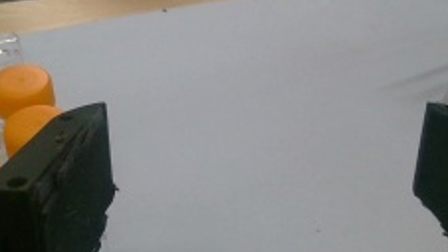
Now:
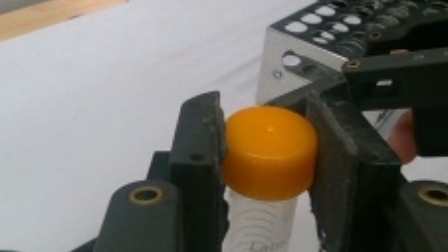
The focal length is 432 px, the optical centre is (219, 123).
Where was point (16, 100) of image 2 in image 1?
[211, 61]
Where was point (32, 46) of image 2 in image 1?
[223, 14]
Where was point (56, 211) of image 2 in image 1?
[249, 169]
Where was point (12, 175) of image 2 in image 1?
[211, 128]
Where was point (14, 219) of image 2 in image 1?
[214, 167]
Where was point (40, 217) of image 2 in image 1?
[236, 171]
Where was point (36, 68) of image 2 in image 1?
[227, 35]
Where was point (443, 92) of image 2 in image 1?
out of view
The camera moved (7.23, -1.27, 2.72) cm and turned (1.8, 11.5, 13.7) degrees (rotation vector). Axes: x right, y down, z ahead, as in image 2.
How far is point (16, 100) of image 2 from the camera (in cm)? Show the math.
Same point in image 1: (211, 61)
Lens distortion: small
Without the rotation = (211, 61) rotated by (-1.8, -11.5, -13.7) degrees = (110, 87)
Shift in x = 110 - 16 = 94 px
Pixels from centre = 110 - 219 = -109 px
Depth = (focal length * move right - pixels from centre * move ahead) / shift = (432 * 7.23 - (-109) * 2.72) / 94 = (3123.36 - (-296.48)) / 94 = 3419.84 / 94 = 36.4 cm
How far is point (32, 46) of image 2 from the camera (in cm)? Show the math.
Same point in image 1: (223, 14)
Lens distortion: small
Without the rotation = (223, 14) rotated by (-1.8, -11.5, -13.7) degrees = (111, 38)
Shift in x = 111 - 32 = 79 px
Pixels from centre = 111 - 219 = -108 px
Depth = (focal length * move right - pixels from centre * move ahead) / shift = (432 * 7.23 - (-108) * 2.72) / 79 = (3123.36 - (-293.76)) / 79 = 3417.12 / 79 = 43.3 cm
